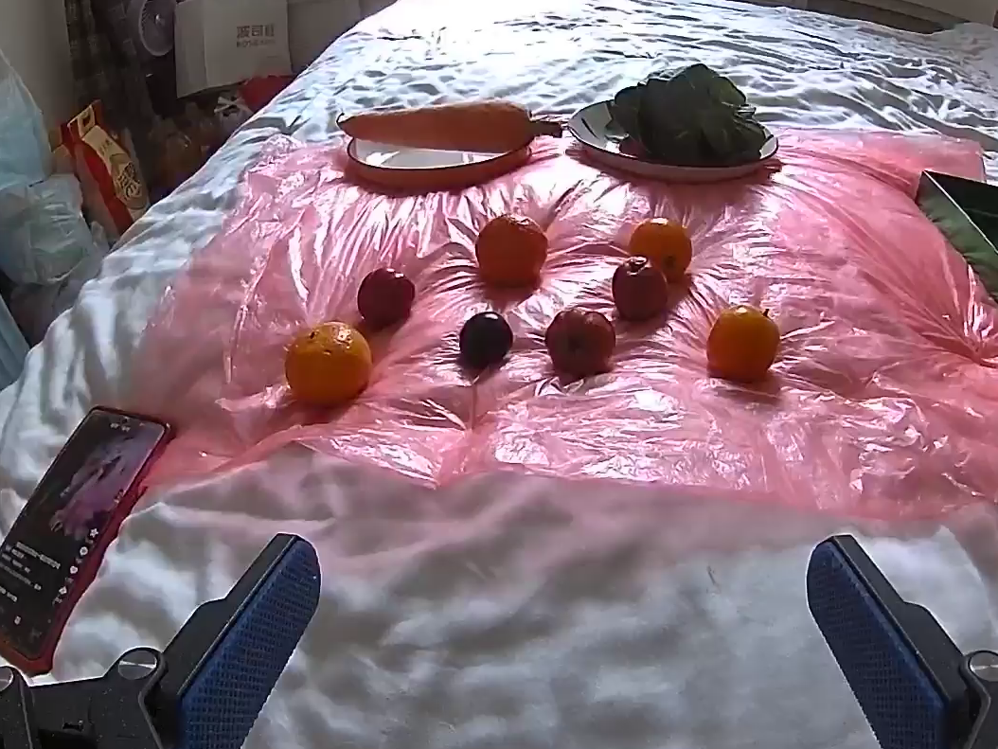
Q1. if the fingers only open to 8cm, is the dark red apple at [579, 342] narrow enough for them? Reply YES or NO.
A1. YES.

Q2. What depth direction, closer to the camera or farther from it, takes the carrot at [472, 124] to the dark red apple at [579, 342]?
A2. Closer.

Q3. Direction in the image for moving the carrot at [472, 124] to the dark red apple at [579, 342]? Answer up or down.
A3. Down.

